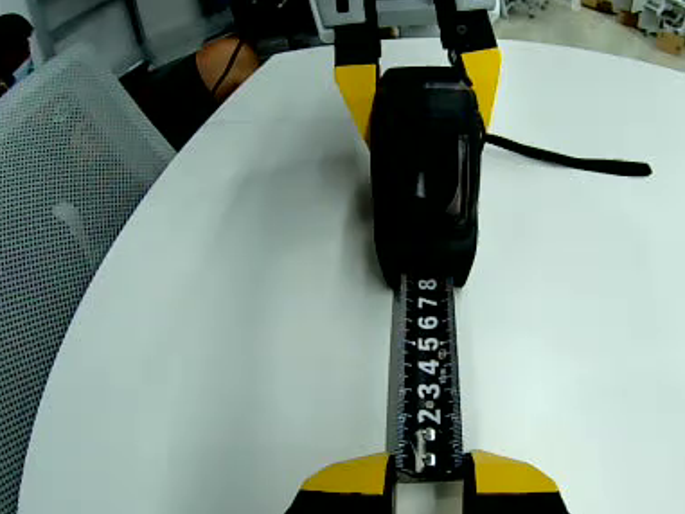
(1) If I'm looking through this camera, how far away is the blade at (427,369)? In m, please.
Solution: about 0.134 metres
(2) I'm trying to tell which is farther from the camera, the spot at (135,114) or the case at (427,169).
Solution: the spot at (135,114)
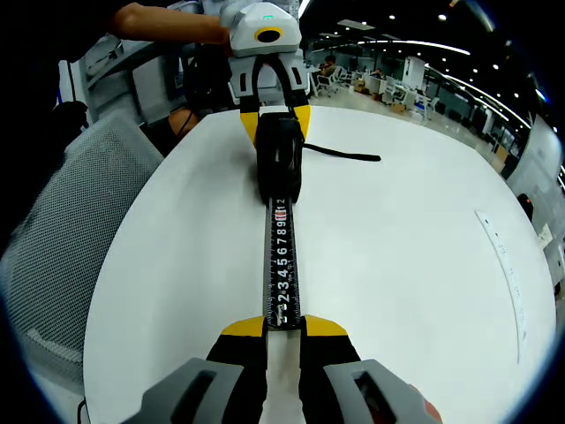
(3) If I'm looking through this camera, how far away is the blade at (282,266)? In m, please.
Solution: about 0.143 metres
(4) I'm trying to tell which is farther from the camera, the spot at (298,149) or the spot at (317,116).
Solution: the spot at (317,116)
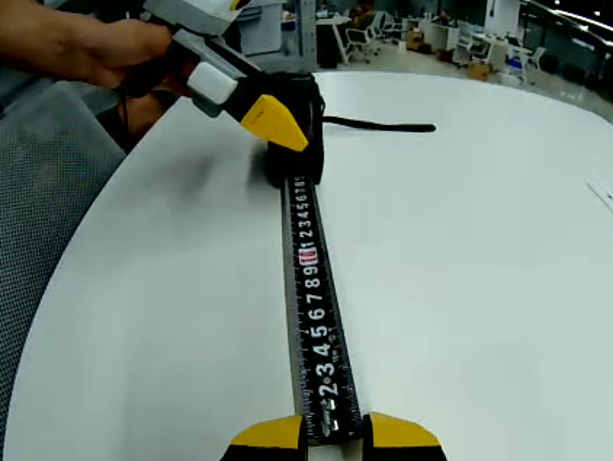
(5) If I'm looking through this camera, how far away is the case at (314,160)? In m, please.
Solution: about 0.239 metres
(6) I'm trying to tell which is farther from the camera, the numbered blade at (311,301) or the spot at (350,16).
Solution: the spot at (350,16)
